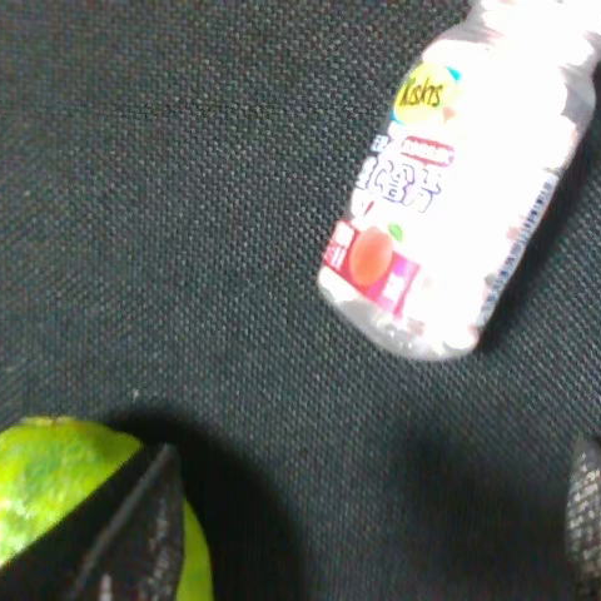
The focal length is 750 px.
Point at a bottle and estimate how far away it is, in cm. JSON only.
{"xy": [490, 118], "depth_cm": 14.6}
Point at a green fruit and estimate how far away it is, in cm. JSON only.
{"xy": [44, 463], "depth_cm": 15.9}
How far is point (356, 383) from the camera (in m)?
0.19
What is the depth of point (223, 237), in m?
0.19
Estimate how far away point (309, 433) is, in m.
0.20
